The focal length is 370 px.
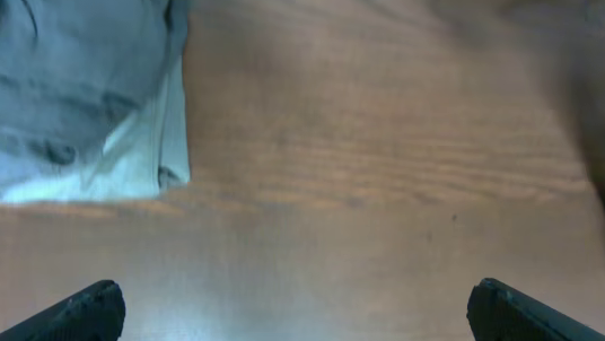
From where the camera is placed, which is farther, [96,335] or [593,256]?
[593,256]

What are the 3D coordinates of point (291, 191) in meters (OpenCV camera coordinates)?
(-0.011, 0.021, 0.377)

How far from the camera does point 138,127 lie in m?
0.32

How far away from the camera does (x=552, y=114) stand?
0.47 meters

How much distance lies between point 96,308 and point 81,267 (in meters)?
0.28

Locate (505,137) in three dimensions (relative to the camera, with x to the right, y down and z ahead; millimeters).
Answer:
(249, -41, 452)

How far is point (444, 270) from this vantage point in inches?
15.80

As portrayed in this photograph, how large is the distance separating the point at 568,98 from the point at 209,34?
466 millimetres

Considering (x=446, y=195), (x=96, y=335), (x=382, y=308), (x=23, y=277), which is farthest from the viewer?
(x=446, y=195)

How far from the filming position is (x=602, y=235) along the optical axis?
460mm

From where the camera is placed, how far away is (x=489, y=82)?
0.46m

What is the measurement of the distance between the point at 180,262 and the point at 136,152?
0.11m

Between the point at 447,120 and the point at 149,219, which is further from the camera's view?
the point at 447,120

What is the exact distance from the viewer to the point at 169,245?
34.1 cm

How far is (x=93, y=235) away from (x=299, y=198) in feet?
0.64

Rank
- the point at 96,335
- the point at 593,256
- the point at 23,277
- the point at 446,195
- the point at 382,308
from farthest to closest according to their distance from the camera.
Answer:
the point at 593,256 → the point at 446,195 → the point at 382,308 → the point at 23,277 → the point at 96,335

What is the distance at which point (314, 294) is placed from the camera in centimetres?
36.4

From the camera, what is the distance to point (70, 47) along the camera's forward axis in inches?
10.91

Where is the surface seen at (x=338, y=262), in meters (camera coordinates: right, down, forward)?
(0.036, 0.094, 0.376)

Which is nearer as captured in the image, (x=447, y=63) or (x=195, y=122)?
(x=195, y=122)

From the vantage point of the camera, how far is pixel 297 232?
1.219ft

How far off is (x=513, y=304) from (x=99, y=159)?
321 mm

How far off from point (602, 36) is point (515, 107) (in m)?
0.20
